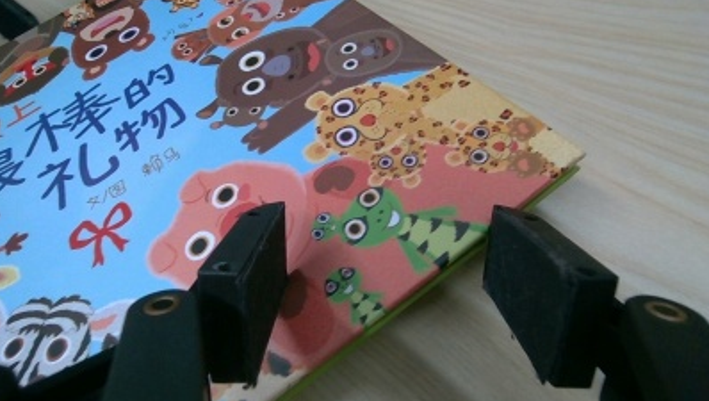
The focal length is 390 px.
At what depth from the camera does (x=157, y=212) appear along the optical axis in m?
0.129

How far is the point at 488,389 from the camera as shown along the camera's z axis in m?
0.108

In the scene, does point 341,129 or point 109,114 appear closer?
point 341,129

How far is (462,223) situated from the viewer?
9.8cm

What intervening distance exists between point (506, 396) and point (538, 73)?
4.91 inches

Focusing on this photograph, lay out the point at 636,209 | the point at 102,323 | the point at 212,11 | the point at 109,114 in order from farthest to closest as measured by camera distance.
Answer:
the point at 212,11 > the point at 109,114 > the point at 636,209 > the point at 102,323

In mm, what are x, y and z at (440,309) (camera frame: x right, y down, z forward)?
(27, 35, 123)

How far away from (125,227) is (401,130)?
9.8 centimetres

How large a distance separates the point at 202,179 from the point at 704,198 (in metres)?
0.162

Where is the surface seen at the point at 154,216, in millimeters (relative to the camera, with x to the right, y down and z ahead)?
(-67, 5, 129)

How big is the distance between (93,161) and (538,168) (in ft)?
0.538

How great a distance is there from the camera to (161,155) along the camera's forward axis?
0.488ft

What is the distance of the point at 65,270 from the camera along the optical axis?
119mm

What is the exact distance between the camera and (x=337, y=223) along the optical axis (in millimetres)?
105

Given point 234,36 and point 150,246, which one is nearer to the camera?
point 150,246

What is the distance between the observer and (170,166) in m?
0.143

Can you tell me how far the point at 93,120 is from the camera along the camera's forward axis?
16.8 centimetres

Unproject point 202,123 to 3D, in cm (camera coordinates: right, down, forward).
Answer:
(-6.1, -3.1, 15.5)

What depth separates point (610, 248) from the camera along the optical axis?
12.0cm

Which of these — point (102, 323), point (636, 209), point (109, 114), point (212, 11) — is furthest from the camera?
point (212, 11)

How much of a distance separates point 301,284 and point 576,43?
0.154m

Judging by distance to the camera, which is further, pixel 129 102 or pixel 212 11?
pixel 212 11

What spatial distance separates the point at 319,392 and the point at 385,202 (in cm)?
6.4
